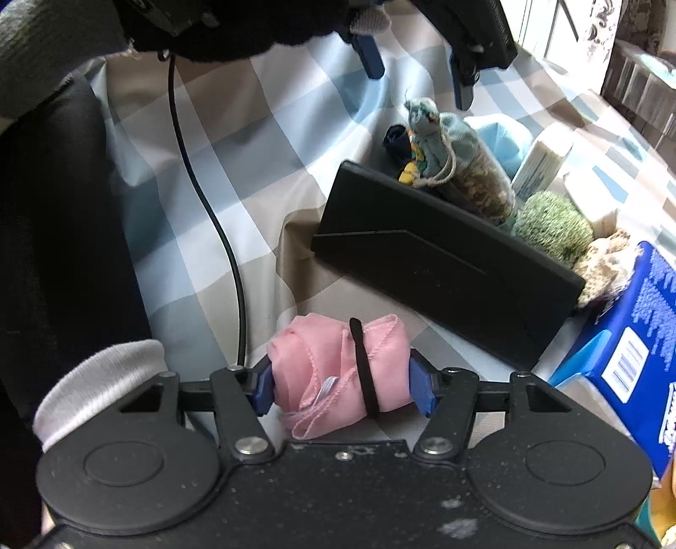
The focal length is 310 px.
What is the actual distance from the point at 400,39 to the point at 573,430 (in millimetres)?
378

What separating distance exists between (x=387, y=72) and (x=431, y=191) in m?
0.160

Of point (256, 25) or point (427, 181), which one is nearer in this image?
point (256, 25)

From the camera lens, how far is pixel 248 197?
0.237 metres

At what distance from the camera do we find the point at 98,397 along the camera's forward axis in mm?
78

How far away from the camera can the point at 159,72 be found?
183mm

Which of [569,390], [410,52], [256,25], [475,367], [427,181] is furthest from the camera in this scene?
[410,52]

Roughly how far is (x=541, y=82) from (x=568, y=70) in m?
0.268

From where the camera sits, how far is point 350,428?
148 mm

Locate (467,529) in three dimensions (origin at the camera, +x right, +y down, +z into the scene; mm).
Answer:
(19, 39, 34)

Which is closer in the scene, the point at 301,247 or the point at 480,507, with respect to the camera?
the point at 480,507

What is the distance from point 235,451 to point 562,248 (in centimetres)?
20.9

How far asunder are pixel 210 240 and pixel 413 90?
240 mm

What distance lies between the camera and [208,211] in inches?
9.01

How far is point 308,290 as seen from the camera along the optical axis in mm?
191

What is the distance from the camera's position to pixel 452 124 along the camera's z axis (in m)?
0.187

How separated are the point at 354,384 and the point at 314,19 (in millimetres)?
151

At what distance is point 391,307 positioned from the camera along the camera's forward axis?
0.187 m

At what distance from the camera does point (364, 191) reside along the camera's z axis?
7.13 inches

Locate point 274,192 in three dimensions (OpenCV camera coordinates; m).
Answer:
(-0.057, -0.068, 0.239)

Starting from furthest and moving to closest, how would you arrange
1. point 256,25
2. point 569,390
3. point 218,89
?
point 218,89 → point 569,390 → point 256,25

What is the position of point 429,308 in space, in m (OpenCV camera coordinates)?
(0.048, 0.017, 0.177)

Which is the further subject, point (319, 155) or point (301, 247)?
point (319, 155)
